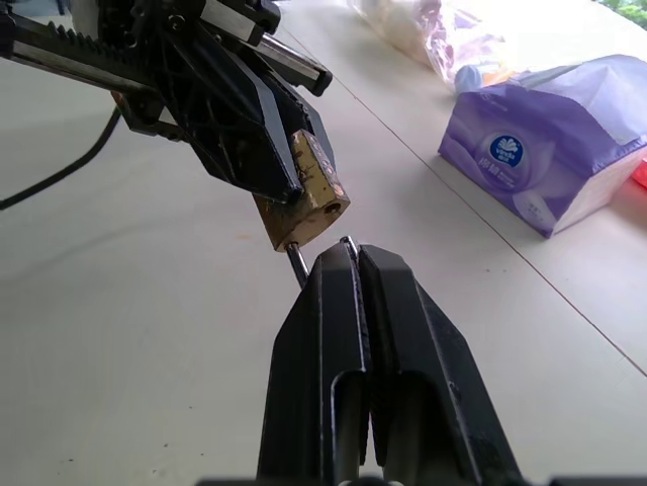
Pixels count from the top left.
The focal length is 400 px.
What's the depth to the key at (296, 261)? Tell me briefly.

From where the picture was taken, the key at (296, 261) is about 11.4 cm away.

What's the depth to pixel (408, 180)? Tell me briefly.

From where the picture was taken, pixel (408, 180) is about 34.7 cm away.

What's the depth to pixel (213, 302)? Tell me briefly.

From where the picture was taken, pixel (213, 302) is about 24.0 cm away.

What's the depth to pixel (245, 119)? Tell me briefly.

From where the picture was taken, pixel (245, 119) is about 10.6 cm away.

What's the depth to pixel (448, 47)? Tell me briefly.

From where the picture was taken, pixel (448, 47) is about 39.0 cm away.

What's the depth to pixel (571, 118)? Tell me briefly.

From where the picture was taken, pixel (571, 118) is about 25.4 cm away.

